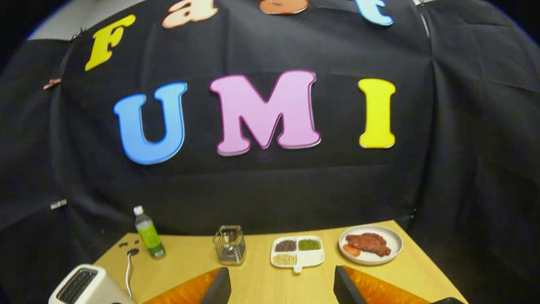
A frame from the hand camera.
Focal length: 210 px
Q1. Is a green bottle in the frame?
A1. Yes.

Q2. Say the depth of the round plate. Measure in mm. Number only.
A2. 513

